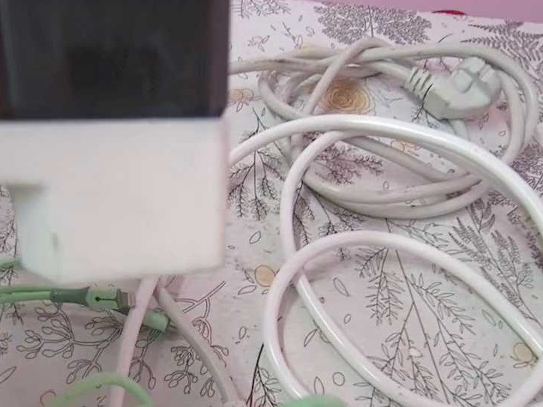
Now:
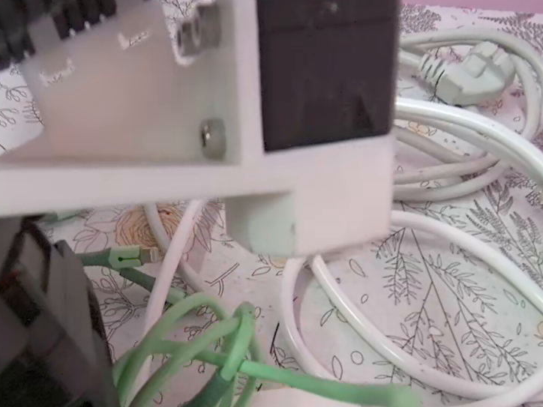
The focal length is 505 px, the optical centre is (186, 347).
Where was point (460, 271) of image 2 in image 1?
[440, 291]
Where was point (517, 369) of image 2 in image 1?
[492, 391]
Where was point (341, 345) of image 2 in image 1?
[324, 366]
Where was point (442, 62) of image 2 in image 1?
[431, 75]
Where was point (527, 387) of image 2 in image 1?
out of view
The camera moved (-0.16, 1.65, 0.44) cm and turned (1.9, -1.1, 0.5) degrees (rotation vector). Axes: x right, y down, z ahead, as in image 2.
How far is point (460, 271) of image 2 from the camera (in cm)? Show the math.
Match in image 1: (440, 291)
Lens distortion: small
Corrected for the turn = (440, 291) rotated by (-1.9, 1.1, -0.5) degrees = (451, 305)
Parallax in y = 305 - 271 = 34 px
Pixels from centre = 305 - 347 = -42 px
Depth = (focal length × move down - pixels from centre × move ahead) / parallax = (505 × 1.65 - (-42) × 0.44) / 34 = (833.25 - (-18.48)) / 34 = 851.73 / 34 = 25.1 cm
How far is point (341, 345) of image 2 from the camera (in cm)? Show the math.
Match in image 1: (324, 366)
Lens distortion: small
Corrected for the turn = (324, 366) rotated by (-1.9, 1.1, -0.5) degrees = (335, 382)
Parallax in y = 382 - 345 = 37 px
Pixels from centre = 382 - 347 = 35 px
Depth = (focal length × move down - pixels from centre × move ahead) / parallax = (505 × 1.65 - 35 × 0.44) / 37 = (833.25 - 15.4) / 37 = 817.85 / 37 = 22.1 cm
